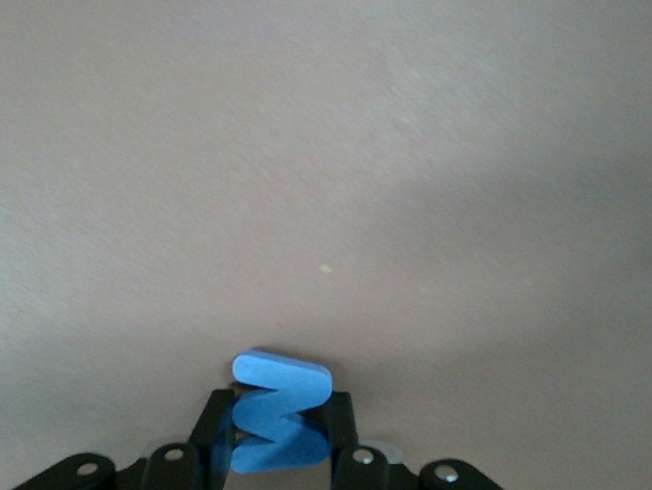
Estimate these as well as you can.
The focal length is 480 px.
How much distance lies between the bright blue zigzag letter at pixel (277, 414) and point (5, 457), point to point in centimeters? 9.5
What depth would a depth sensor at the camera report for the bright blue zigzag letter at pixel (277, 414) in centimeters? 14.8
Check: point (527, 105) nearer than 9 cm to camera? nope
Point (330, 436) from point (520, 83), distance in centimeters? 12.9
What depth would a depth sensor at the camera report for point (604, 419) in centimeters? 16.4
